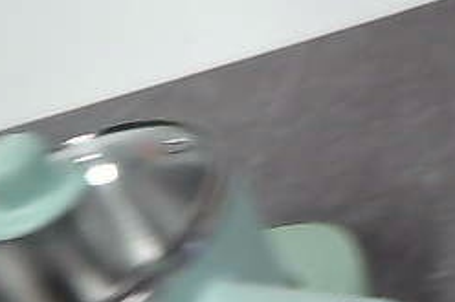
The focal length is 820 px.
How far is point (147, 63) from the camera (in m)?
0.863
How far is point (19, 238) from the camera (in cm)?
34.3
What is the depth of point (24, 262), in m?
0.363
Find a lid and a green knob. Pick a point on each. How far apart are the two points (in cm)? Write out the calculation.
Lid: at (63, 246), depth ≈ 33.5 cm
Green knob: at (30, 187), depth ≈ 33.1 cm
Offset across the image ≈ 2.7 cm
Depth offset = 33.5 - 33.1 = 0.4 cm
Total distance = sqrt(offset across the image^2 + depth offset^2) = sqrt(2.7^2 + 0.4^2) = 2.7 cm
